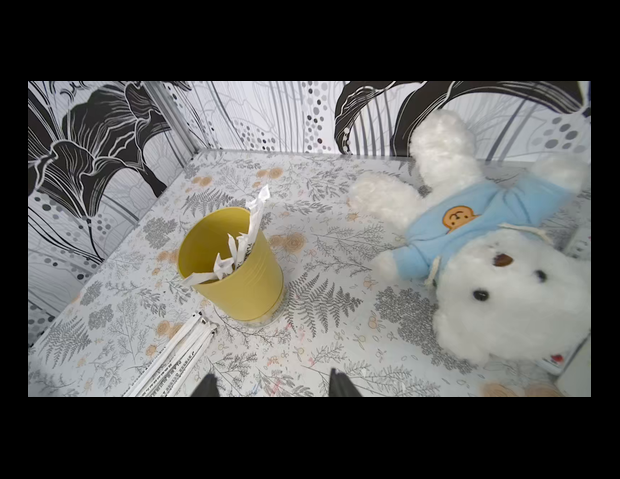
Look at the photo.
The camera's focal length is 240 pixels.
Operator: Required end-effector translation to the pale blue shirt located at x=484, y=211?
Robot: Right by 23.2 centimeters; up by 0.4 centimeters; forward by 19.7 centimeters.
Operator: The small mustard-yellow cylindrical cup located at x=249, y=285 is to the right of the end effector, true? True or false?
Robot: False.
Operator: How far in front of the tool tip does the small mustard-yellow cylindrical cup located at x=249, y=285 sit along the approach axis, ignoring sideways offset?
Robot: 18.3 centimeters.
